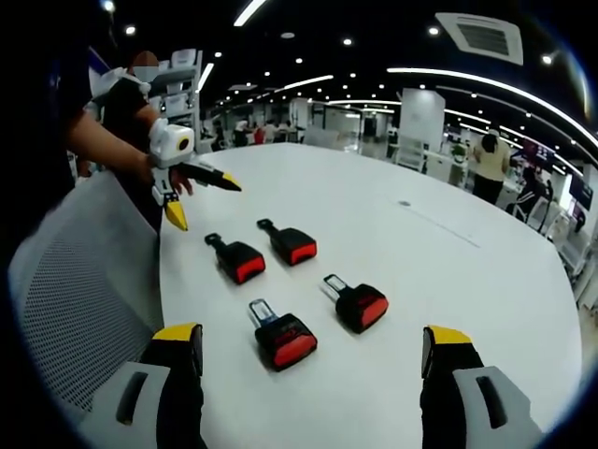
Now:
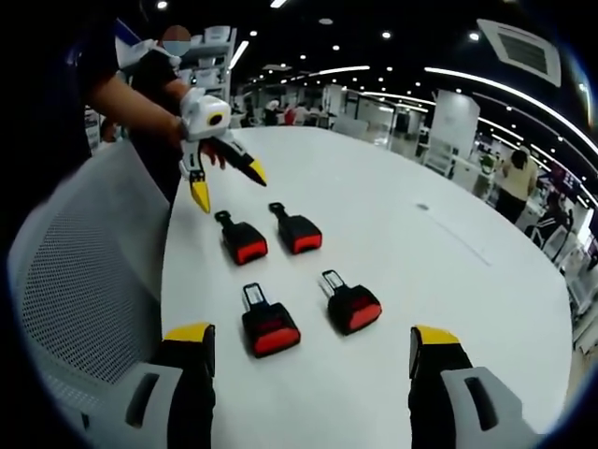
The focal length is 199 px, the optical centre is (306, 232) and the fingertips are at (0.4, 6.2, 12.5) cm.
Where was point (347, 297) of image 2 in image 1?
[352, 298]
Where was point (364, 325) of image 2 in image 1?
[375, 320]
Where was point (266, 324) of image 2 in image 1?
[280, 336]
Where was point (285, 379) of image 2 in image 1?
[305, 387]
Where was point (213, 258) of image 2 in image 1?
[211, 281]
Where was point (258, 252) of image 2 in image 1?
[256, 268]
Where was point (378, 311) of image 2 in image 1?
[386, 304]
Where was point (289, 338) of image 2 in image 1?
[306, 345]
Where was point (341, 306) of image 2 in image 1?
[349, 307]
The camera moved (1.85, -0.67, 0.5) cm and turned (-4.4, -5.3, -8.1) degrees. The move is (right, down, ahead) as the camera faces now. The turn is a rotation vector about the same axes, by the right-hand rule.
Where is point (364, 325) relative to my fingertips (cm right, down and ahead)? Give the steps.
Match in image 1: (375, 320)
Lens distortion: significant, but it mostly cancels in the depth
Without the rotation = (375, 320) rotated by (4.4, 5.3, 8.1) degrees = (381, 315)
Disparity in x = 381 - 364 = 17 px
Pixels from centre = 381 - 306 = 75 px
Depth = (focal length × move right - pixels from centre × move ahead) / disparity = (199 × 1.85 - 75 × 0.5) / 17 = (368.15 - 37.5) / 17 = 330.65 / 17 = 19.4 cm
Right of the camera ≈ 6.4 cm
Down from the camera ≈ 10.3 cm
From the fingertips = (right, down, depth) - fingertips = (6.4, 10.3, 19.4) - (0.4, 6.2, 12.5) = (6.0, 4.1, 6.9) cm
Would closing now pinch that exact spot? no
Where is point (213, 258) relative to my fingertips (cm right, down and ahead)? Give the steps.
Match in image 1: (211, 281)
Lens distortion: too large to triangulate
Depth ≈ 27.8 cm
Right of the camera ≈ -14.1 cm
Down from the camera ≈ 4.0 cm
From the fingertips = (right, down, depth) - fingertips = (-14.1, 4.0, 27.8) - (0.4, 6.2, 12.5) = (-14.5, -2.2, 15.3) cm
Would closing now pinch that exact spot? no
